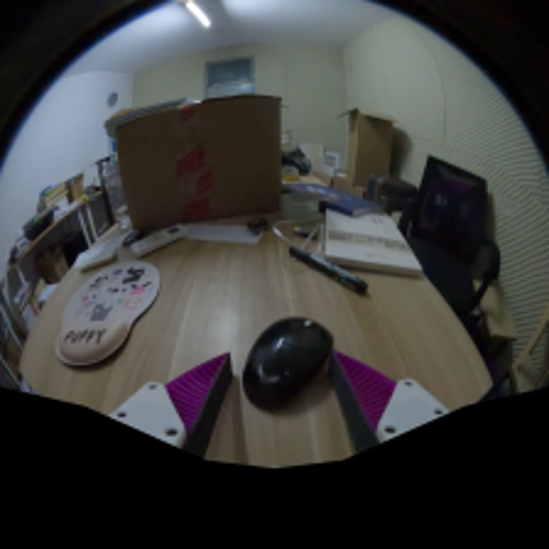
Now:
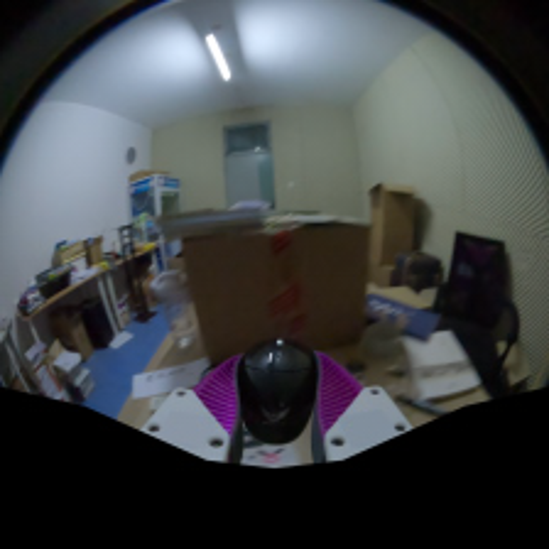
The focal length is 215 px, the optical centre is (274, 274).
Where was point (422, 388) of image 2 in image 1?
[328, 247]
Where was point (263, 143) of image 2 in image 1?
[246, 74]
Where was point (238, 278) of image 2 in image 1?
[154, 146]
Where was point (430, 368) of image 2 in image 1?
[346, 234]
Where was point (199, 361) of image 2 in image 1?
[130, 233]
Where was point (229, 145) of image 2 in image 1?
[210, 78]
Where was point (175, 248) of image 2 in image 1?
hidden
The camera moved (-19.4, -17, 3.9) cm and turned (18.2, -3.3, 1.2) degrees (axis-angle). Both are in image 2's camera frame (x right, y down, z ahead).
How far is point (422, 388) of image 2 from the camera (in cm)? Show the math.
Match in image 1: (328, 247)
Lens distortion: too large to triangulate
Depth by eye ~ 30.8 cm
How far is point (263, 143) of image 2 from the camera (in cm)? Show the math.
Match in image 1: (246, 74)
Lens distortion: too large to triangulate
Depth by eye ~ 338.2 cm
